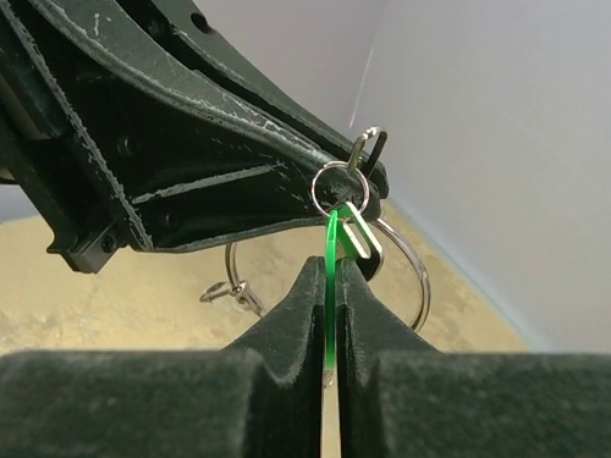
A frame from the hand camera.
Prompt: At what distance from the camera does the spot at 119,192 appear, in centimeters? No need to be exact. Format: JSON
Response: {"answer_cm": 15}

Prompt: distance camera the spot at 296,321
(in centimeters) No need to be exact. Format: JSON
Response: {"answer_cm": 9}

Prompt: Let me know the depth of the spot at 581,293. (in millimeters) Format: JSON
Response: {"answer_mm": 607}

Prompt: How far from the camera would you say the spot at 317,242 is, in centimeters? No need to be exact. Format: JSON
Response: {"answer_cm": 73}

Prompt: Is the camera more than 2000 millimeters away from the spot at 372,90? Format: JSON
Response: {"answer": false}

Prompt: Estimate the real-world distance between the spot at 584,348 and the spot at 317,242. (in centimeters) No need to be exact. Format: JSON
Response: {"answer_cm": 40}

